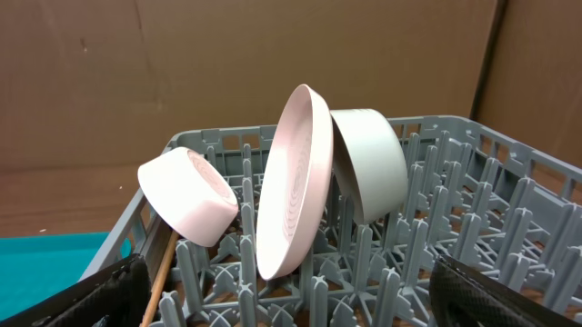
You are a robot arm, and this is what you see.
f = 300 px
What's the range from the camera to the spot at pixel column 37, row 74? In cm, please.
It's about 51.4cm away.
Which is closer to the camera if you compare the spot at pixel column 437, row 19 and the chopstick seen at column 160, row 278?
I'd say the chopstick seen at column 160, row 278.
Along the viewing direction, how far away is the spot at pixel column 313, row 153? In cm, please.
19.7cm from the camera.
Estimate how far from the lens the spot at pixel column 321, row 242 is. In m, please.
Its depth is about 0.339m.
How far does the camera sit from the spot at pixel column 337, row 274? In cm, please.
Approximately 29.5cm.
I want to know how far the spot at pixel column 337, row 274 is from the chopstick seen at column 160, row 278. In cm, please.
Approximately 17.8cm.
